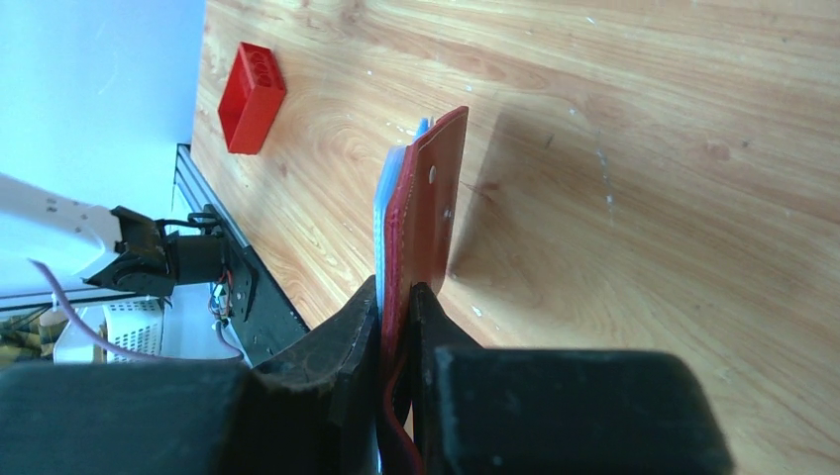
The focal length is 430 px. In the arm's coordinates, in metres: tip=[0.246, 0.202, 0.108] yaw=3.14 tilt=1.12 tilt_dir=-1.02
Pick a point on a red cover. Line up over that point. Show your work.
Red cover: pixel (424, 162)
Where the gripper would land: (544, 269)
Offset right in the image ≈ 0.017 m (measured parallel to the ground, though from here the point appears left of the landing spot)
Offset up in the image ≈ 0.041 m
Image right, in the arm's axes = (cos(yaw), sin(yaw)) = (cos(3.14), sin(3.14)) = (-1.000, 0.002)
Image up, in the arm's axes = (-sin(yaw), cos(yaw)) = (-0.002, -1.000)
Move = offset right * image right + offset up * image up = 0.017 * (-1.000, 0.002) + 0.041 * (-0.002, -1.000) = (-0.017, -0.041) m
New position = tip + move = (0.246, 0.202) + (-0.017, -0.041) = (0.229, 0.161) m
Distance to move = sqrt((-0.017)^2 + (-0.041)^2) = 0.044 m
Already lined up (within 0.02 m)? 0.044 >= 0.02, so no
